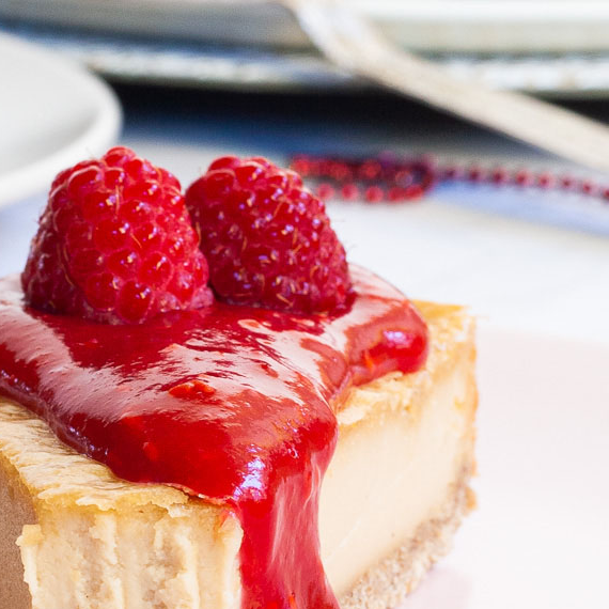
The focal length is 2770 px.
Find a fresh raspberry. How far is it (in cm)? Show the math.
Location: (115, 244)
Edge pixels: (32, 241), (198, 248)
Size in pixels = sqrt((198 - 32)^2 + (248 - 241)^2) = 166 px
Real size: about 2.0 cm
Distance = focal length * real size / size in pixels = 2770 * 2.0 / 166 = 33.4 cm
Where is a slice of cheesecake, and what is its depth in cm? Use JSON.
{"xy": [139, 557], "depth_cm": 31.3}
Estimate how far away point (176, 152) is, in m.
0.533
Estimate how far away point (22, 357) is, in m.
0.332
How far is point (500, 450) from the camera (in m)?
0.382
